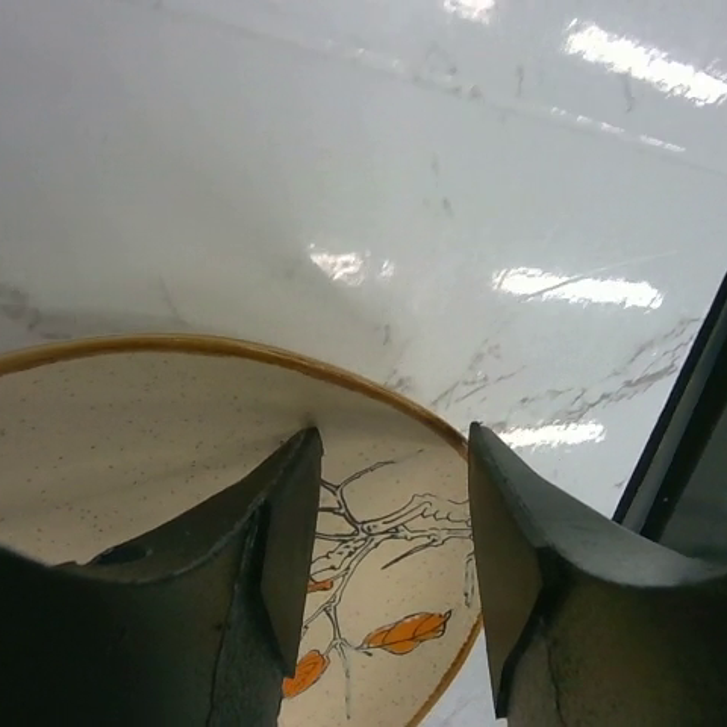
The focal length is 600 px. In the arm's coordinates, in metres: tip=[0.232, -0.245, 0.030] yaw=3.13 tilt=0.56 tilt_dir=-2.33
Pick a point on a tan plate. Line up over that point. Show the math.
Tan plate: pixel (53, 453)
Going straight down, the gripper lands at: (367, 408)
Offset right in the image ≈ -0.075 m
Offset up in the image ≈ 0.008 m (measured in the arm's xy plane; from this camera angle, the point appears below the landing spot)
Image right, in the arm's axes = (cos(yaw), sin(yaw)) = (cos(3.13), sin(3.13)) = (-1.000, 0.012)
Image up, in the arm's axes = (-sin(yaw), cos(yaw)) = (-0.012, -1.000)
Move = offset right × image right + offset up × image up = -0.075 × (-1.000, 0.012) + 0.008 × (-0.012, -1.000) = (0.075, -0.009) m
Target = tip + move = (0.232, -0.245) + (0.075, -0.009) = (0.307, -0.254) m
Distance to move = √(0.075² + (-0.009)²) = 0.076 m
Already lined up (within 0.02 m)? 0.076 ≥ 0.02, so no
